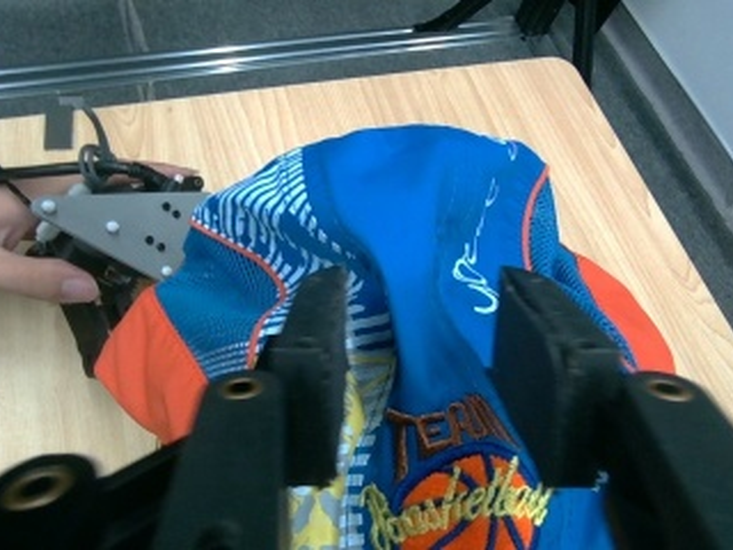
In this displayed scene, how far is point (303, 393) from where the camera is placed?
7.2 cm

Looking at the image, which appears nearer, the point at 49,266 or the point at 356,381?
the point at 356,381

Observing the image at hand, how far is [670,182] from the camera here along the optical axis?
134.8 centimetres

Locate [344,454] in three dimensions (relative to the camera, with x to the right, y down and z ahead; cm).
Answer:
(-0.5, 4.2, 11.7)

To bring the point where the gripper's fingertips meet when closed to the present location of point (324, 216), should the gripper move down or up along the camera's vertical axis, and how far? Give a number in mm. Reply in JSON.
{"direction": "up", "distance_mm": 23}

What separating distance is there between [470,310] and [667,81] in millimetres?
1638

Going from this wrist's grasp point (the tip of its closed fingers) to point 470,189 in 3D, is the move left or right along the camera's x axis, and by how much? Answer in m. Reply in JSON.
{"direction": "right", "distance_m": 0.019}

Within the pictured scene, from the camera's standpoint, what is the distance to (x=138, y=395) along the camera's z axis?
17.0 centimetres

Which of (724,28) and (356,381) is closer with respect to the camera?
(356,381)

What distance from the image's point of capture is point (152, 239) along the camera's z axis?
0.865 ft

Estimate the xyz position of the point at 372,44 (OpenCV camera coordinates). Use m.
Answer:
(0.018, -0.642, 1.384)

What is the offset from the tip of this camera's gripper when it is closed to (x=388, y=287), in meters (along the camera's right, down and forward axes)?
(-0.007, -0.006, -0.002)

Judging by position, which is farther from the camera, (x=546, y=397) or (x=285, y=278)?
(x=285, y=278)

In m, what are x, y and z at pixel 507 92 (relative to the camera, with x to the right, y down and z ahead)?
(0.149, -0.192, 0.520)

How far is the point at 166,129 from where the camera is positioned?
1.426 feet

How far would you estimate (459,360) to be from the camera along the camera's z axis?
3.58 inches

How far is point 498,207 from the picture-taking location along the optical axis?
15.5cm

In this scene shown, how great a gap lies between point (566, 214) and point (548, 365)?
0.43 m

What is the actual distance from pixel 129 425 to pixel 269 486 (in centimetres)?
32.9

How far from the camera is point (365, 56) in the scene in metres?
1.40

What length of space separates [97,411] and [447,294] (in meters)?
0.30

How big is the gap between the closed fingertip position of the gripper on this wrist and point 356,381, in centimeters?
2.1

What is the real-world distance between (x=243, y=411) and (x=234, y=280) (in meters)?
0.11

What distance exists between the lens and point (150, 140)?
42.7cm

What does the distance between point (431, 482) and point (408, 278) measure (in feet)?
0.14

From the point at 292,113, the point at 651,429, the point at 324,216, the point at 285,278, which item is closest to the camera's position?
the point at 651,429

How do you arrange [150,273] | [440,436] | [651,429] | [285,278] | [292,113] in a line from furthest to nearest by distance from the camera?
[292,113], [150,273], [285,278], [440,436], [651,429]
